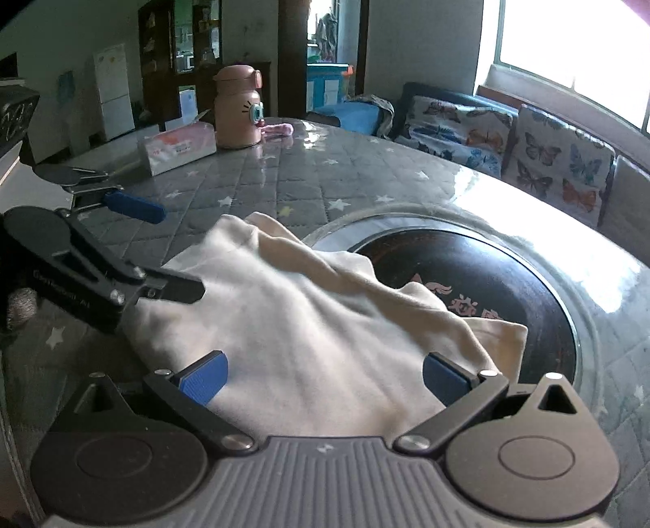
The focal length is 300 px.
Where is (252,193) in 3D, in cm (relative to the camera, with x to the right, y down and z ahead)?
(-9.2, -10.7, 35.1)

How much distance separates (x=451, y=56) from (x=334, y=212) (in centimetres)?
185.6

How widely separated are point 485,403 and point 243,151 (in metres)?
0.509

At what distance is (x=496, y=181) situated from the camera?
0.441 metres

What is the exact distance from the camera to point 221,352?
4.56 inches

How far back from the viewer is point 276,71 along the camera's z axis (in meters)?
2.166

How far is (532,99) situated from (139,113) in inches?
193.21

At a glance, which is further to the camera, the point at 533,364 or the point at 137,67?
the point at 137,67

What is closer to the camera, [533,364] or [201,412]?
[201,412]

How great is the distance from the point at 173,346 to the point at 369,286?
13.1 centimetres

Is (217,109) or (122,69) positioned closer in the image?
(217,109)

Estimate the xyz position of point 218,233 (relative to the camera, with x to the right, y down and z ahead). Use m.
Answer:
(-0.089, -0.038, 0.236)

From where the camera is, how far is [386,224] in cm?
31.6

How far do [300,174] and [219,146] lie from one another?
0.658ft

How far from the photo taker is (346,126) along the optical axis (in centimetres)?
131.0

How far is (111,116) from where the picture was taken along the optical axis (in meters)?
2.932

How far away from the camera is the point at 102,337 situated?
0.607 feet

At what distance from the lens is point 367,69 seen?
5.728 ft

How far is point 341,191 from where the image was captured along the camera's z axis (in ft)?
1.187

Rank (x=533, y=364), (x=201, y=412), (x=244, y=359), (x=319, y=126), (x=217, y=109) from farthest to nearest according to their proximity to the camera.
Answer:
1. (x=319, y=126)
2. (x=217, y=109)
3. (x=533, y=364)
4. (x=244, y=359)
5. (x=201, y=412)

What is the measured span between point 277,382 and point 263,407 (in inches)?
0.55

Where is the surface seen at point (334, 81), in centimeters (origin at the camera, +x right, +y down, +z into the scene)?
(8.4, -236.2, 301.7)

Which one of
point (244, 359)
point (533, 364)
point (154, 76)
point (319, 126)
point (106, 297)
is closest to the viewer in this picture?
point (106, 297)
